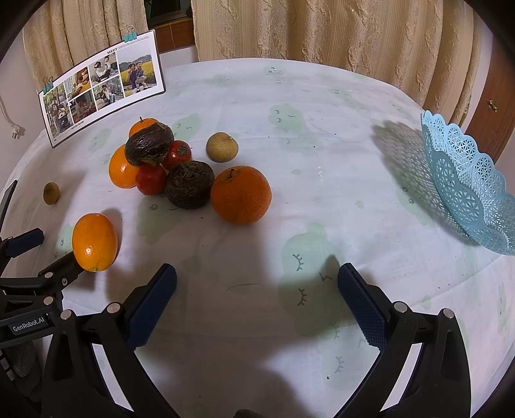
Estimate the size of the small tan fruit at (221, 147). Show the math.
True size ≈ 2.6 cm
Edges: (212, 160), (230, 136)
Size in pixels = √((230 − 212)² + (160 − 136)²) = 30 px
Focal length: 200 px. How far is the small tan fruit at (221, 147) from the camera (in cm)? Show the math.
Depth = focal length × true size / size in pixels = 200 × 2.6 / 30 = 17.3 cm
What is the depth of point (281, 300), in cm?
10.4
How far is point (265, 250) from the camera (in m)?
0.122
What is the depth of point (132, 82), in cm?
26.6
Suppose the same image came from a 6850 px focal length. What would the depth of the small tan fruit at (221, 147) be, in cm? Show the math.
Depth = focal length × true size / size in pixels = 6850 × 2.6 / 30 = 593.7 cm
